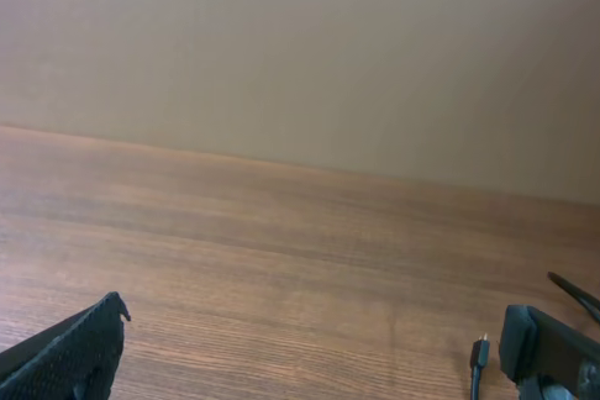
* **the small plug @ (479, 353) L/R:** right
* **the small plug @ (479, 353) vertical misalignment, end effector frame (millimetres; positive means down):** 184
